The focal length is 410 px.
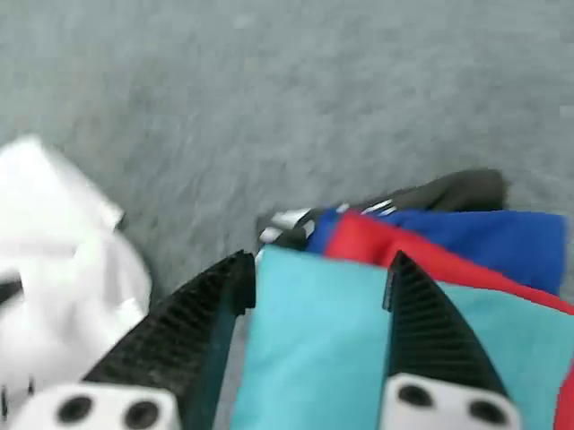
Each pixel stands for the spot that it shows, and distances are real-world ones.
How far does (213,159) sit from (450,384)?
23.1 cm

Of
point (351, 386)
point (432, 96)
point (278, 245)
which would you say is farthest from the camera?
point (432, 96)

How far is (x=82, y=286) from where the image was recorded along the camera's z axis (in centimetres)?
25.8

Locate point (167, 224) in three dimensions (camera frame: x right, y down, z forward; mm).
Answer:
(-78, 10, 278)

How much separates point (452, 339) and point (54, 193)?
266mm

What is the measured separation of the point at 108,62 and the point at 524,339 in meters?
0.306

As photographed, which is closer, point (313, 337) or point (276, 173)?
point (313, 337)

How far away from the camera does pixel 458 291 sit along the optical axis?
213 mm

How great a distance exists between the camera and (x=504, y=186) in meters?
0.271

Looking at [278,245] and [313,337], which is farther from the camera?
[278,245]

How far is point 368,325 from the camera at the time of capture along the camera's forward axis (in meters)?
0.209

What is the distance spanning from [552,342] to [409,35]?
225mm

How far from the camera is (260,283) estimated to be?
22.6 centimetres

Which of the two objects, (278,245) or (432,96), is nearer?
(278,245)

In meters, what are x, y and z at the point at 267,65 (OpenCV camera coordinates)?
(-0.010, -0.104, 0.294)

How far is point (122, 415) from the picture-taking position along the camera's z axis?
72 millimetres

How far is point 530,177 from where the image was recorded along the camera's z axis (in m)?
0.302

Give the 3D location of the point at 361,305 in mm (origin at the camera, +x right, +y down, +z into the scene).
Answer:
(41, 50, 211)

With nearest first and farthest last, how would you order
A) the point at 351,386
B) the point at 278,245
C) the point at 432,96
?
the point at 351,386, the point at 278,245, the point at 432,96

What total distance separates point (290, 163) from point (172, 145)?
8.3cm

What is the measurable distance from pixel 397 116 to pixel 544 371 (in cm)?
18.3

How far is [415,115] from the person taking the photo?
300 millimetres

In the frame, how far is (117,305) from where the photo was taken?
26.2 centimetres
